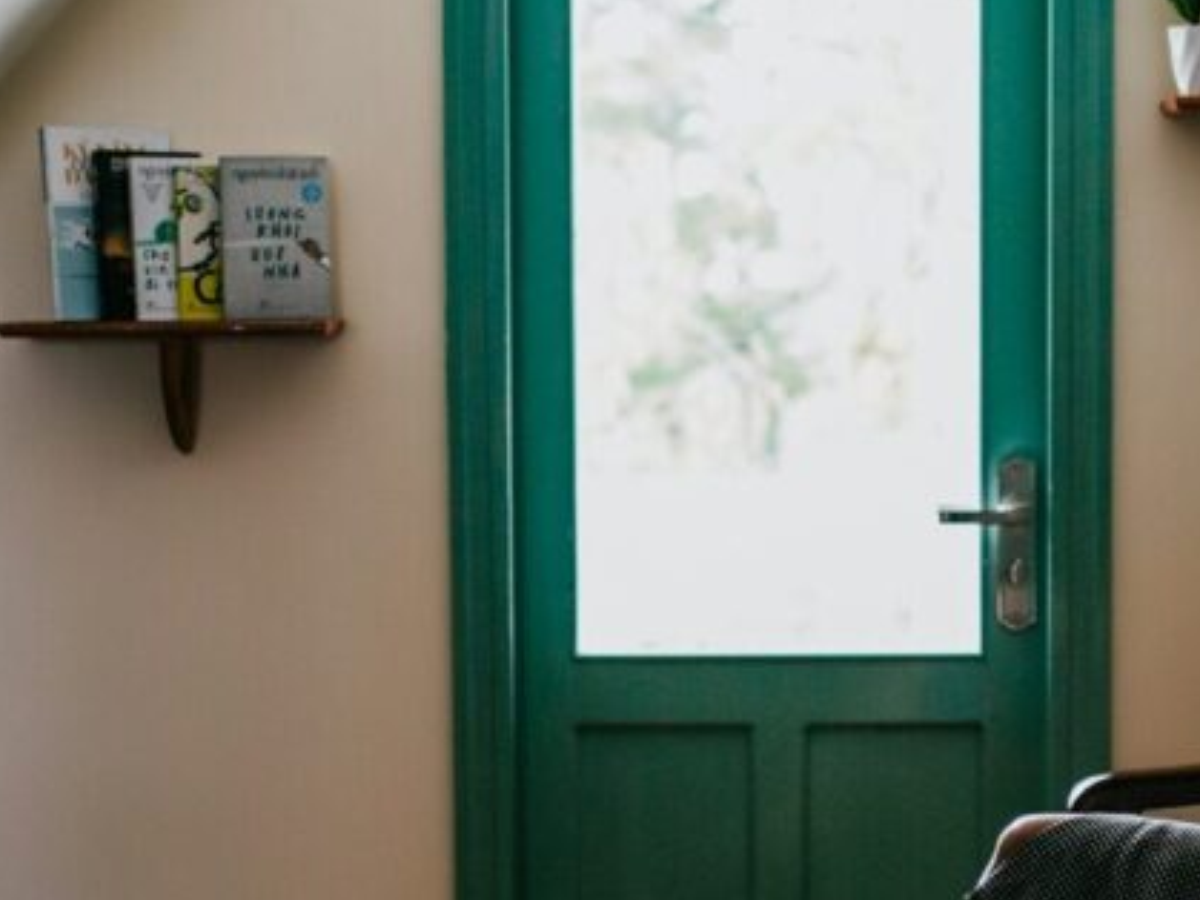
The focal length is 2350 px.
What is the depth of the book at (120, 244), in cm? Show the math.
Endpoints: (130, 148), (130, 320)
True size ≈ 24.2 cm
Size in the image = 320 − 148 = 172 px
Distance from the camera = focal length × true size ÷ size in the image = 2350 × 24.2 ÷ 172 = 330.6 cm
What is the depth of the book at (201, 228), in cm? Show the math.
Endpoints: (195, 155), (201, 321)
True size ≈ 23.4 cm
Size in the image = √((201 − 195)² + (321 − 155)²) = 166 px
Distance from the camera = focal length × true size ÷ size in the image = 2350 × 23.4 ÷ 166 = 331.3 cm
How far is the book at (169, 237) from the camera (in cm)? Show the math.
Endpoints: (172, 152), (176, 321)
True size ≈ 23.7 cm
Size in the image = √((176 − 172)² + (321 − 152)²) = 169 px
Distance from the camera = focal length × true size ÷ size in the image = 2350 × 23.7 ÷ 169 = 329.6 cm
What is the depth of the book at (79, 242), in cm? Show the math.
Endpoints: (95, 125), (95, 319)
True size ≈ 27.1 cm
Size in the image = 319 − 125 = 194 px
Distance from the camera = focal length × true size ÷ size in the image = 2350 × 27.1 ÷ 194 = 328.3 cm
